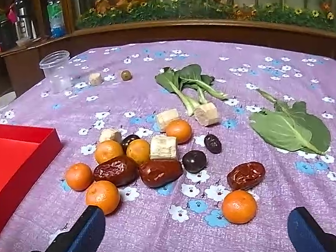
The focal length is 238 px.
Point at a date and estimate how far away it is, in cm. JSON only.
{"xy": [246, 174], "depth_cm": 24.4}
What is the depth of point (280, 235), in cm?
20.6
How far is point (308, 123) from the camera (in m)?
0.35
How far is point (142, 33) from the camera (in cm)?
130.0
